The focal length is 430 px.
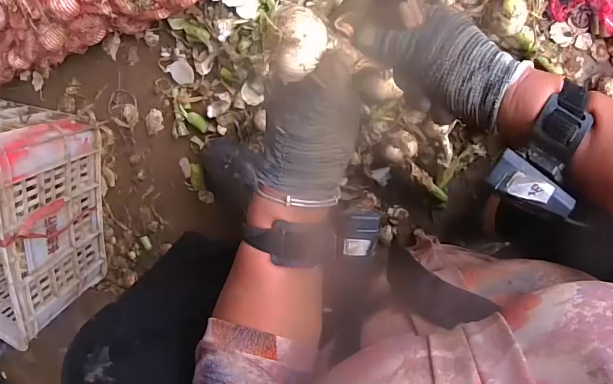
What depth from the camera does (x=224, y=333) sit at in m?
0.326

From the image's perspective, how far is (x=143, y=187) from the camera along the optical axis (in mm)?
765

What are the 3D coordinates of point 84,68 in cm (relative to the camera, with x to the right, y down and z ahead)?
(-44.0, -22.0, 73.6)

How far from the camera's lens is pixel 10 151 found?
0.526 m

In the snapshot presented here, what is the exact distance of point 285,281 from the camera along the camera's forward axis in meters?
0.340

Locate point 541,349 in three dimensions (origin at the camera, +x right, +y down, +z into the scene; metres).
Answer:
(0.122, 0.090, 0.199)

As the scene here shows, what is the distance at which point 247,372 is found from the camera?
0.312 meters

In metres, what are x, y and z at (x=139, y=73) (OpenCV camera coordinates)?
(-0.301, -0.197, 0.707)

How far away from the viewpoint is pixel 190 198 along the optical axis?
755 mm

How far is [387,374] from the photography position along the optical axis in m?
0.232

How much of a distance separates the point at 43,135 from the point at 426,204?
637 millimetres

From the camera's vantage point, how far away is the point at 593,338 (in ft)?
0.609

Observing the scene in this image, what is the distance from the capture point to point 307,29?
27.9cm
